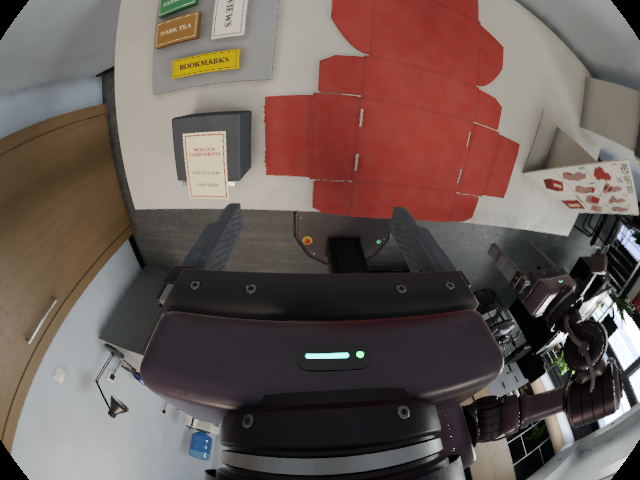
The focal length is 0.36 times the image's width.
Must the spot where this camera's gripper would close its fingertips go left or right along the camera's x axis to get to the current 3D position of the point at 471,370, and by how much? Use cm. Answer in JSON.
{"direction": "right", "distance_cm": 4.3}

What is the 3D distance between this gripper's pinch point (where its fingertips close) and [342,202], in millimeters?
291

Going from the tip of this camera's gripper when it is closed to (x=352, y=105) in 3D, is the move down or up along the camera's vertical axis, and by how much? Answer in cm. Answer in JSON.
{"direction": "up", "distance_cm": 21.2}

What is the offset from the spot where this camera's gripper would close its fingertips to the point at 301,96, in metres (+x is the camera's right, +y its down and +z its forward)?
(-0.029, -0.223, 0.165)

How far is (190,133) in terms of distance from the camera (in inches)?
11.24

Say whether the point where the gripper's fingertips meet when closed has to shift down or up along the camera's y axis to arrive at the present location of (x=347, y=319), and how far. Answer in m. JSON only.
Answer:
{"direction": "down", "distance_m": 0.041}

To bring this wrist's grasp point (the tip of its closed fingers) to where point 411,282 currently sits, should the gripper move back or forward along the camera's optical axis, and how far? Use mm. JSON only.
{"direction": "back", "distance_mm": 87}

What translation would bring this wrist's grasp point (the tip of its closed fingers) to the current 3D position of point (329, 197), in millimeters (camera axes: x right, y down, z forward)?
(20, -65, 275)

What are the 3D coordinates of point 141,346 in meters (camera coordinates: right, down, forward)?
(-1.086, 0.648, 0.974)

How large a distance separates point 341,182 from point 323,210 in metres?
0.069

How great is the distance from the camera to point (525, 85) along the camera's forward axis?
0.274 metres

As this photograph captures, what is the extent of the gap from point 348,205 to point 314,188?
7.7cm

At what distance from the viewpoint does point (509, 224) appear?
0.487 m

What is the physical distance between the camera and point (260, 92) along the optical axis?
322 millimetres

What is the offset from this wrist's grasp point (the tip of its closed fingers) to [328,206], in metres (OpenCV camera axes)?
(0.019, -0.049, 0.286)

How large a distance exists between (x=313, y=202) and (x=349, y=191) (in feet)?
0.242

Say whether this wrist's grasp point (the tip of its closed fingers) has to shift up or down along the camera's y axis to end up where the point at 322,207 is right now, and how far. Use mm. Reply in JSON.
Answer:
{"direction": "up", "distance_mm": 47}

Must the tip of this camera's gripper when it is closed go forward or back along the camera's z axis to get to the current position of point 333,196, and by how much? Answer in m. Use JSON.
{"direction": "forward", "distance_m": 0.274}

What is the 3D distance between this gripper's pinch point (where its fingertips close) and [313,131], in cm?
26.5

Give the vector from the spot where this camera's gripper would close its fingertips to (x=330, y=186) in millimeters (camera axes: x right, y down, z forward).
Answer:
(22, -84, 262)
